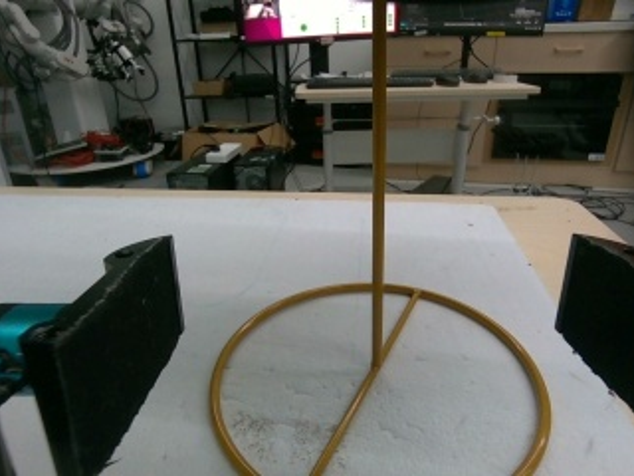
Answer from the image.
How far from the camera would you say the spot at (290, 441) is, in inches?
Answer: Roughly 7.1 inches
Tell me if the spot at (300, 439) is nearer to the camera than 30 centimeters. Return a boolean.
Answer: True
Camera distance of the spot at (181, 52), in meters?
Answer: Roughly 3.165 meters
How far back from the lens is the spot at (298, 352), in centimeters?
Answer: Roughly 23.1 centimeters
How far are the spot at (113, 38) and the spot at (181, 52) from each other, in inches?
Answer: Roughly 20.0 inches
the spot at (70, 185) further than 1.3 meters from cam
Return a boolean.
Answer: True
